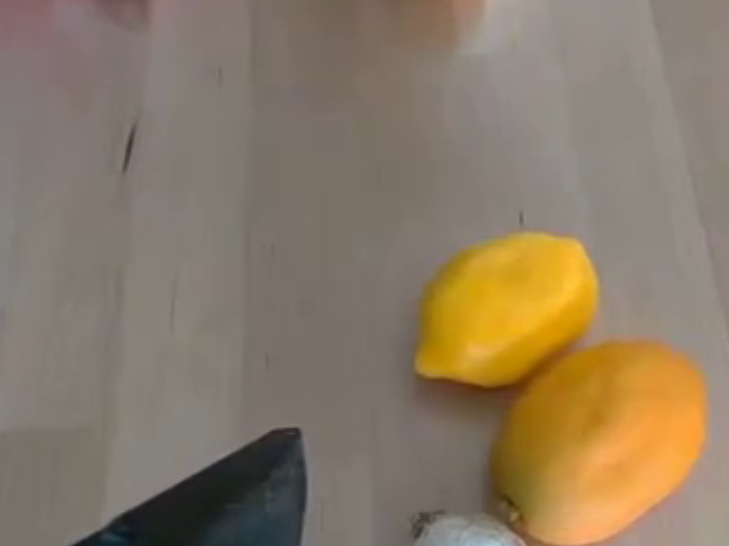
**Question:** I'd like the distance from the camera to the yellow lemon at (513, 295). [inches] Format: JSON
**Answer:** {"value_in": 9.4}

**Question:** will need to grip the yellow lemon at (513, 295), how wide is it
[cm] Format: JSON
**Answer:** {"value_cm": 5.7}

